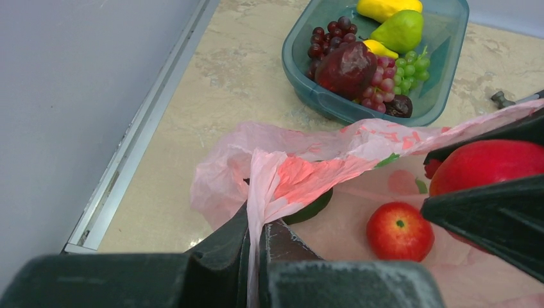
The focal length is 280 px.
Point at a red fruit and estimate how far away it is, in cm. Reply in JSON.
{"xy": [399, 231], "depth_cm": 31.7}
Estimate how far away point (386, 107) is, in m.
0.436
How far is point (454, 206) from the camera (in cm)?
15.1
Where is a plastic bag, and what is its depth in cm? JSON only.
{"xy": [276, 171], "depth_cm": 13.2}
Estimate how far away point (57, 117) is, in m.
0.328
